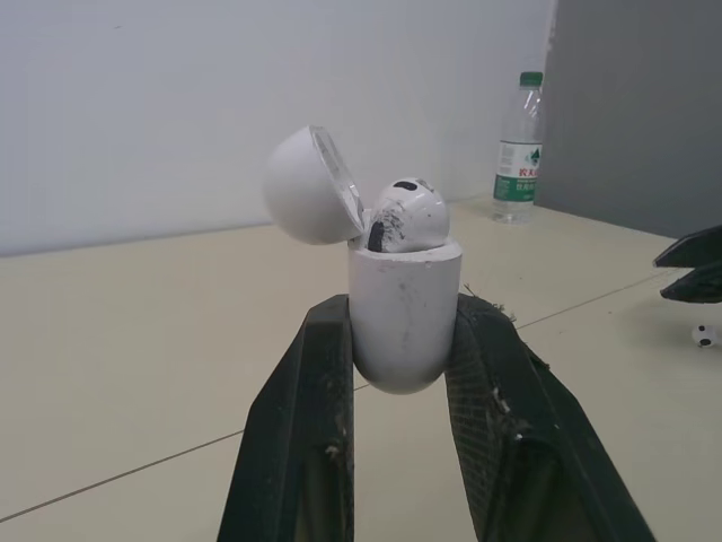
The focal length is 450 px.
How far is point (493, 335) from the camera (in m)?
0.073
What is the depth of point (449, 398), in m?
0.084
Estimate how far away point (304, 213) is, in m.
0.074
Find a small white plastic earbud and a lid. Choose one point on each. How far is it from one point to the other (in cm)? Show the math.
Small white plastic earbud: at (410, 215), depth ≈ 7.6 cm
Lid: at (309, 189), depth ≈ 7.2 cm
Gap in the image plane ≈ 1.7 cm
Depth gap = 7.6 − 7.2 = 0.4 cm
Distance = √(gap in the image plane² + depth gap²) = √(1.7² + 0.4²) = 1.7 cm
